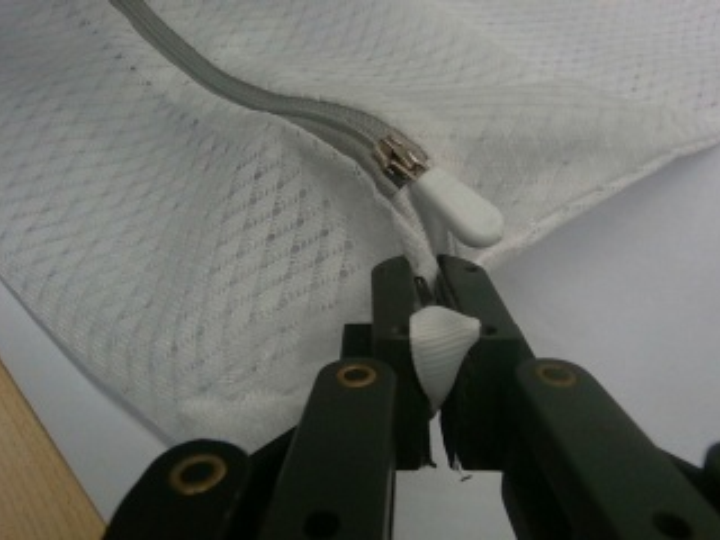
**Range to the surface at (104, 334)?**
About 125mm.

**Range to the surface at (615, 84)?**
About 196mm.

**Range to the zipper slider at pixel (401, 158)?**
About 112mm.

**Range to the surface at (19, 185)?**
About 152mm.

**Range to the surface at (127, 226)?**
About 149mm.

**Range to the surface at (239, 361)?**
About 122mm.

